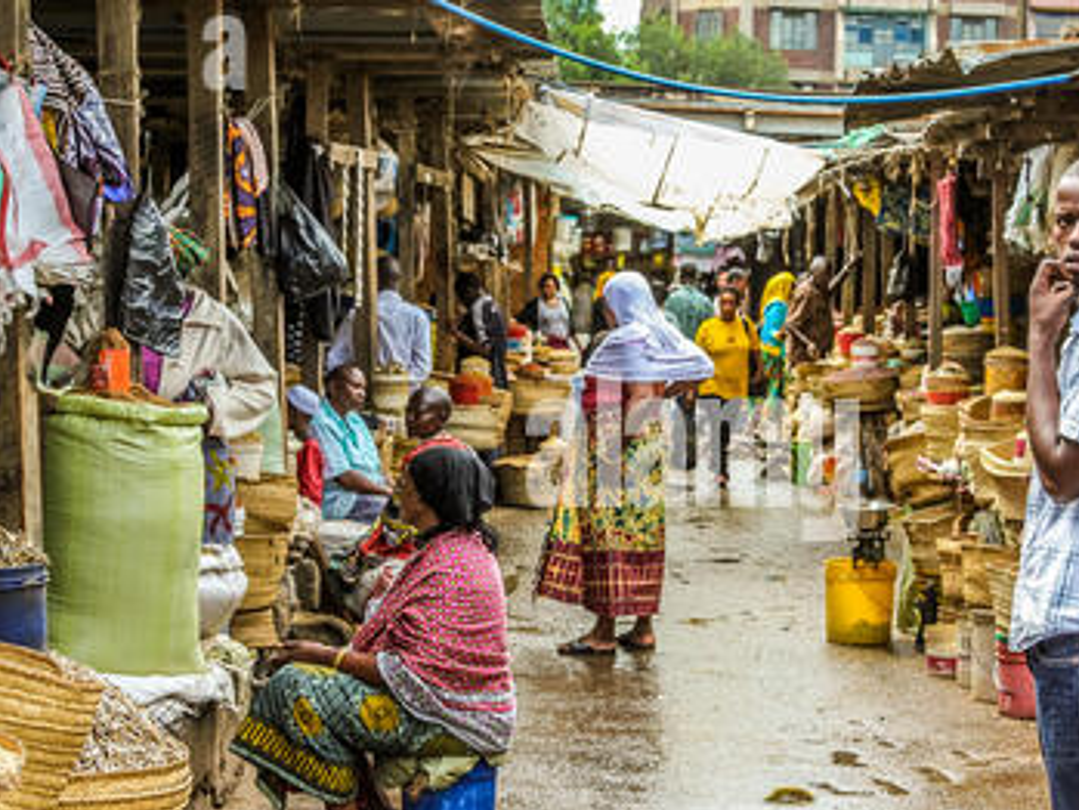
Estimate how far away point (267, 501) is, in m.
7.51
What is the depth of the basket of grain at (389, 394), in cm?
1174.2
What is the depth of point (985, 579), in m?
8.51
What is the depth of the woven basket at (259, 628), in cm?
742.0
